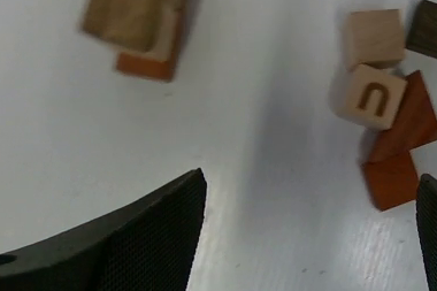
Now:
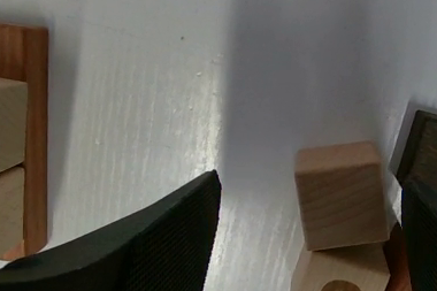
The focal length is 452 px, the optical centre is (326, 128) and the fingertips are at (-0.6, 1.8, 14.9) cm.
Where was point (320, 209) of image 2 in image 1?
[365, 35]
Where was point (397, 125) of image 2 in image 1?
[408, 7]
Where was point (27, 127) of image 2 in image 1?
out of view
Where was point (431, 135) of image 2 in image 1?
[427, 9]
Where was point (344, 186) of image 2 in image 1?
[379, 21]
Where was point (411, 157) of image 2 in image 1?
[415, 24]
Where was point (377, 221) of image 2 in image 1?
[399, 44]
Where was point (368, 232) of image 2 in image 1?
[392, 52]
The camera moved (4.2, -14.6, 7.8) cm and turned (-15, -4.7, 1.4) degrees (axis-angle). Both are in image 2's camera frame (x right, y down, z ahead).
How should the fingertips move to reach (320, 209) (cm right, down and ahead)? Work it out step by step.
Match in image 1: (365, 35)
Lens distortion: small
Corrected for the turn = (365, 35) rotated by (15, 4.7, -1.4) degrees = (404, -102)
Shift in y = -102 - 209 = -311 px
Pixels from centre = -102 - 128 = -230 px
Depth = (focal length × move down - pixels from centre × move ahead) / shift = (452 × (-14.6) - (-230) × 7.8) / (-311) = (-6599.2 - (-1794)) / (-311) = -4805.2 / (-311) = 15.5 cm
Right of the camera = (x - centre x) × depth / focal length = (320 - 326) × 15.5 / 452 = -0.2 cm
Down from the camera = (y - centre y) × depth / focal length = (209 - 128) × 15.5 / 452 = 2.8 cm
From the fingertips = (right, down, depth) - fingertips = (-0.2, 2.8, 15.5) - (-0.6, 1.8, 14.9) = (0.4, 1.0, 0.6) cm
Between the fingers? maybe
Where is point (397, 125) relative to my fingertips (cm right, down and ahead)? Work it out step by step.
Match in image 1: (408, 7)
Lens distortion: small
Corrected for the turn = (408, 7) rotated by (15, 4.7, -1.4) degrees = (454, -140)
Shift in y = -140 - 125 = -265 px
Pixels from centre = -140 - 128 = -268 px
Depth = (focal length × move down - pixels from centre × move ahead) / shift = (452 × (-14.6) - (-268) × 7.8) / (-265) = (-6599.2 - (-2090.4)) / (-265) = -4508.8 / (-265) = 17.0 cm
Right of the camera = (x - centre x) × depth / focal length = (397 - 326) × 17.0 / 452 = 2.7 cm
Down from the camera = (y - centre y) × depth / focal length = (125 - 128) × 17.0 / 452 = -0.1 cm
From the fingertips = (right, down, depth) - fingertips = (2.7, -0.1, 17.0) - (-0.6, 1.8, 14.9) = (3.3, -1.9, 2.1) cm
Between the fingers? no
